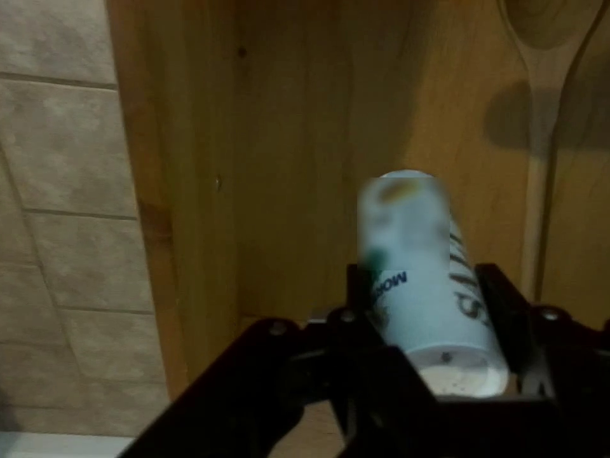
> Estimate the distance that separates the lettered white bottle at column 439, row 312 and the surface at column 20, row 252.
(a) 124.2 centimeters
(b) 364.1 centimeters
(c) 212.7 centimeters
a
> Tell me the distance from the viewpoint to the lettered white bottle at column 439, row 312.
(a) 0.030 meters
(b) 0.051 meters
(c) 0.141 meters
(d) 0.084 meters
c
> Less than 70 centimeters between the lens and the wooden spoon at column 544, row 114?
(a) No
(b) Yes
b
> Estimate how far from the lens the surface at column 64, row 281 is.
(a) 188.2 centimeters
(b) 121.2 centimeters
b
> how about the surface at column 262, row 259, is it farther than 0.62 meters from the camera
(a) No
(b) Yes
a
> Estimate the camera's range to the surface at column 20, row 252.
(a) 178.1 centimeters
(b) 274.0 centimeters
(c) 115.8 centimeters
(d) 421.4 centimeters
c
